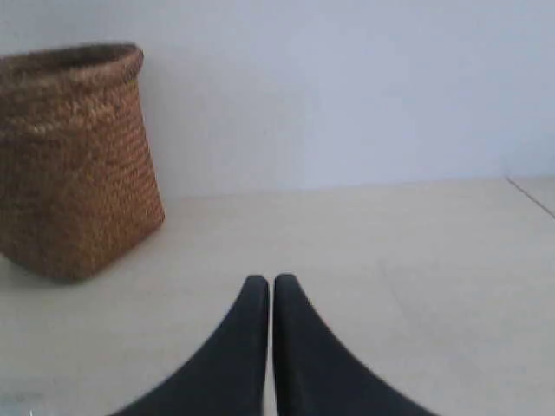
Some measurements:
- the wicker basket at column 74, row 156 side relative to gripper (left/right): Left
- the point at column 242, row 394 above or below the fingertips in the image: Below
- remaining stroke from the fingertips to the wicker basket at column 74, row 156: 33 cm
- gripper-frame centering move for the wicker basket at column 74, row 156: Left: 20 cm, down: 5 cm
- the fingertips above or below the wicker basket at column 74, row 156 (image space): Below
